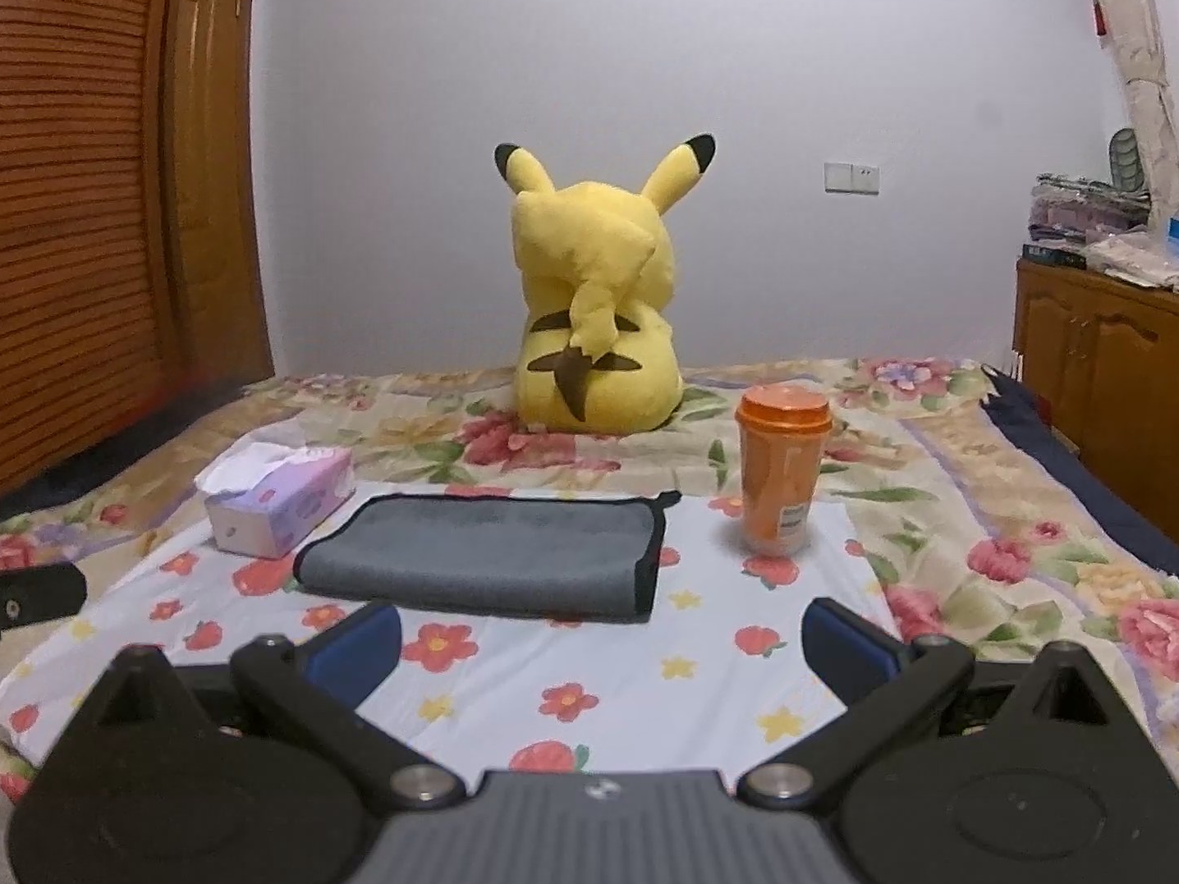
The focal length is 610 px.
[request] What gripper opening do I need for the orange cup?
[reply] 6.5cm.
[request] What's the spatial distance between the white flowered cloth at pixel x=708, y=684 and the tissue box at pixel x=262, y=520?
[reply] 41.3cm.
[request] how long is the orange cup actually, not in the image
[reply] 14.7cm.
